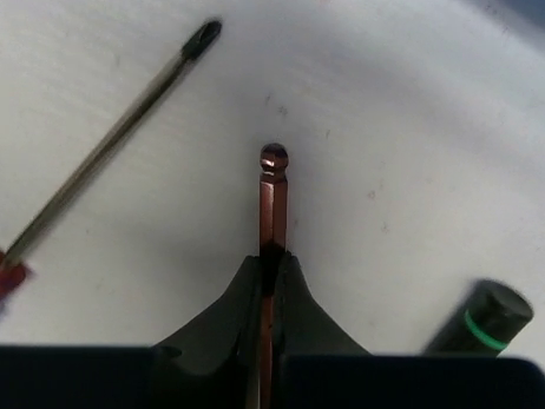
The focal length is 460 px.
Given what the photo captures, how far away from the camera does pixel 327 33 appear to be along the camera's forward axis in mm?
119

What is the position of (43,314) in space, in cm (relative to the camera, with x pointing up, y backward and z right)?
(-3.7, -15.9, -7.8)

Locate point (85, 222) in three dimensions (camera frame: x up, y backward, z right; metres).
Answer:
(-0.005, -0.143, -0.057)

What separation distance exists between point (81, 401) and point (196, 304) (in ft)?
0.417

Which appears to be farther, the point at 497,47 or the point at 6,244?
the point at 6,244

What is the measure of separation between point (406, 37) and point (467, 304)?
93 mm

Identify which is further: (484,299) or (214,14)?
(484,299)

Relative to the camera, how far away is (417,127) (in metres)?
0.129

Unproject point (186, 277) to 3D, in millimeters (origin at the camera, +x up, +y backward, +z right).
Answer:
(-24, -152, -28)

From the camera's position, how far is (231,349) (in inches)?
3.03

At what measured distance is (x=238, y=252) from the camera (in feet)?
0.485

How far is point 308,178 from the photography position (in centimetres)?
13.6

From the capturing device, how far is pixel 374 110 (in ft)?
0.418

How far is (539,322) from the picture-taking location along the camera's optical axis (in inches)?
6.33

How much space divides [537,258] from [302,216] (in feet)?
0.264

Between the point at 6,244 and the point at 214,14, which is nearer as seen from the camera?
the point at 214,14

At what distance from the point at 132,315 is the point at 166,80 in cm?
8.1

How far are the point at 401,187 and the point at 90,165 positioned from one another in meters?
0.091

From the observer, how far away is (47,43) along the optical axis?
120mm

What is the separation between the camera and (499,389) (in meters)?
0.031

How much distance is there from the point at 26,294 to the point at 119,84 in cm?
8.0
